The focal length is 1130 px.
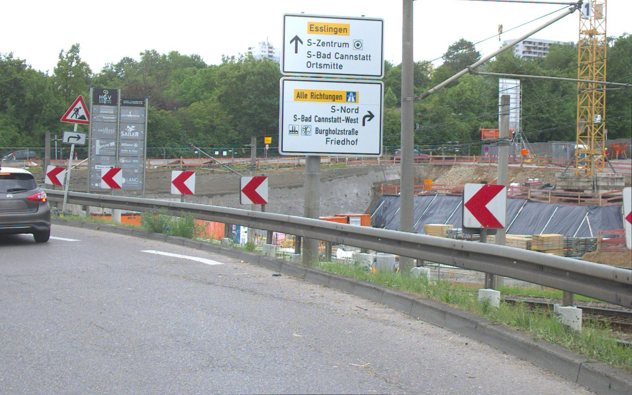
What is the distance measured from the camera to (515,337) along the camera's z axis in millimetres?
9276

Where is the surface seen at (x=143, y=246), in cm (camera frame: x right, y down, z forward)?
(-329, 100, 2176)

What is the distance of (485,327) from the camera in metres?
10.0

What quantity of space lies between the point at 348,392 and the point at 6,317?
5.35m

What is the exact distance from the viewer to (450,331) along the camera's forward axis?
35.3 ft

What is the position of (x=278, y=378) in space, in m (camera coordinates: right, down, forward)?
(-0.26, 1.35, 8.28)

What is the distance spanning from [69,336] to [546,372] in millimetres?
4485

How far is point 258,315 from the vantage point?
12.0 meters

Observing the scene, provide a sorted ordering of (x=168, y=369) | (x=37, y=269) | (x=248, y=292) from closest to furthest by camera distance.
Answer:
(x=168, y=369) < (x=248, y=292) < (x=37, y=269)

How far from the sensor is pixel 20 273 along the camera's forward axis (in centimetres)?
1684

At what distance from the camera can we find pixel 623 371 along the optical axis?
26.1 ft

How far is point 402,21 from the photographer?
62.0 ft

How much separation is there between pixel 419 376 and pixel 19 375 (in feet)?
9.90

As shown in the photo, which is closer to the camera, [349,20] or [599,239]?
[349,20]

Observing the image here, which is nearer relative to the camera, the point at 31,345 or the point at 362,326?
the point at 31,345

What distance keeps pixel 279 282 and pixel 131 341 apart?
531 centimetres

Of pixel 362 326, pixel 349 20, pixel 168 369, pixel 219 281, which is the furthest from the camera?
pixel 349 20

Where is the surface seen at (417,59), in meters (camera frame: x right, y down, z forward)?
(1.72, -2.21, 18.71)

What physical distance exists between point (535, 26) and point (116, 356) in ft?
46.7

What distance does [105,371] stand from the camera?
28.2ft

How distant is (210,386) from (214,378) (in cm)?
38

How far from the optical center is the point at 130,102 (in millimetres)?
28530

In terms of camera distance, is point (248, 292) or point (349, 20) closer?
point (248, 292)
